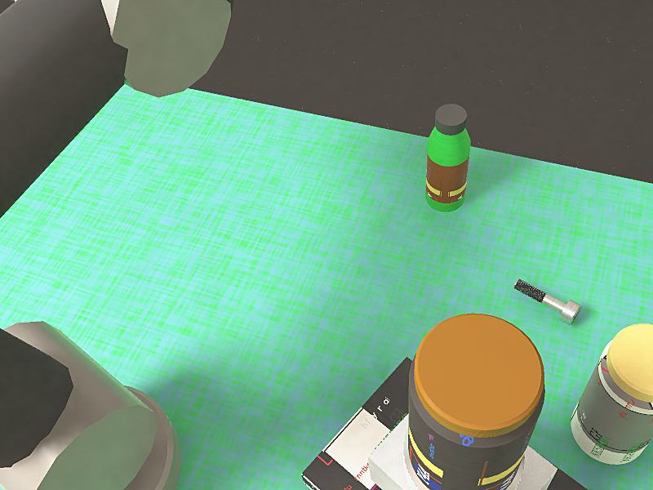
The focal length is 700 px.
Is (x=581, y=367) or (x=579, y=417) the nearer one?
(x=579, y=417)

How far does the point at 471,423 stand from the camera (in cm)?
37.2

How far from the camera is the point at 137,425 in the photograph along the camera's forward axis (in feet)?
1.722

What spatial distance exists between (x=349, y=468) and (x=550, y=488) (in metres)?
0.162

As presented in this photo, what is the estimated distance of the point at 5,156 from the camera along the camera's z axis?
39.2cm

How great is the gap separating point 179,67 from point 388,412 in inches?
13.19

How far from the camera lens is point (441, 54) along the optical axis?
210.5cm

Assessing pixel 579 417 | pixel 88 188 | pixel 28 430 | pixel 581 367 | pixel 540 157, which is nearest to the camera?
pixel 28 430

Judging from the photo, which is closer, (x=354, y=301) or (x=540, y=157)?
(x=354, y=301)

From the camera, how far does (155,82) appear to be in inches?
19.89

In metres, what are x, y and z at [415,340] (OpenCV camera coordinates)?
(0.086, 0.092, 0.681)

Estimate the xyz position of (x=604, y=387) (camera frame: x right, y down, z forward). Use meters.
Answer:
(0.204, 0.105, 0.517)

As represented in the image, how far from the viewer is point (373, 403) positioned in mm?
620

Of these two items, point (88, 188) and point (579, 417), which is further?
point (88, 188)

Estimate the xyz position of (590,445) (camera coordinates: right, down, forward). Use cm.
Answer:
(21.9, 16.6, 58.3)

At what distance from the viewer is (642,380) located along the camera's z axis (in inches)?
19.25

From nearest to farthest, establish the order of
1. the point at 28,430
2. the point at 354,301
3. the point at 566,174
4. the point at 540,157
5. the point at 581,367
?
the point at 28,430
the point at 581,367
the point at 354,301
the point at 566,174
the point at 540,157

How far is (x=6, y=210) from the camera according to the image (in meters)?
0.417

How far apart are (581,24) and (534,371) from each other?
2002 millimetres

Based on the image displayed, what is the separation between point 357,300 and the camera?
0.713m

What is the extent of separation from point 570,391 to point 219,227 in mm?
400

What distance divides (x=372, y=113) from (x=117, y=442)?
1.583 meters

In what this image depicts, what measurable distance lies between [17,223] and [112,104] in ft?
0.673
